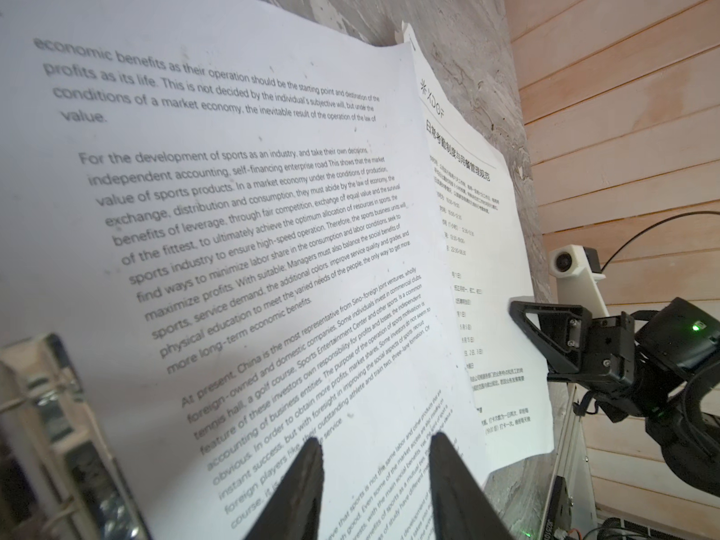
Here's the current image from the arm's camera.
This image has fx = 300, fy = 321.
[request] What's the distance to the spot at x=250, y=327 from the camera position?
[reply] ~4.5 in
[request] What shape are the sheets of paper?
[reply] They are rectangular.
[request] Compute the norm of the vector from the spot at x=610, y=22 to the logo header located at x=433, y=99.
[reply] ~16.1 in
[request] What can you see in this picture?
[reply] I see printed sheets of paper lying on a grey surface, with a black robot gripper touching one of them, a small white camera-like device, and light wooden planks beyond.
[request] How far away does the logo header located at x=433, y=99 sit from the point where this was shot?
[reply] ~9.7 in
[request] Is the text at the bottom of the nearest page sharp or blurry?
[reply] Rather blurry.
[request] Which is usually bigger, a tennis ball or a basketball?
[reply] A basketball is bigger than a tennis ball.
